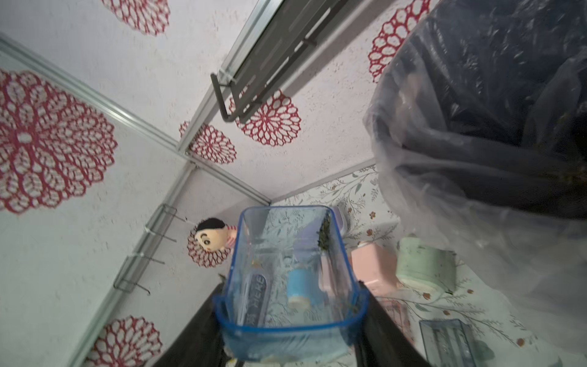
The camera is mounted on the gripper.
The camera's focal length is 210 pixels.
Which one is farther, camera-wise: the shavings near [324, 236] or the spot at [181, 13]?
The spot at [181, 13].

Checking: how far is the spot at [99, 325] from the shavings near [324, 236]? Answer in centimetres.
Around 74.1 centimetres.

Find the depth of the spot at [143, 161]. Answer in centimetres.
Around 71.2 centimetres.

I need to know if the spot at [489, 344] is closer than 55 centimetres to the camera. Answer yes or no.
Yes.

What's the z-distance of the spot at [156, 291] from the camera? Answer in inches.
Around 25.2 inches.

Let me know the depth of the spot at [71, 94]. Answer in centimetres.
Around 63.6 centimetres.

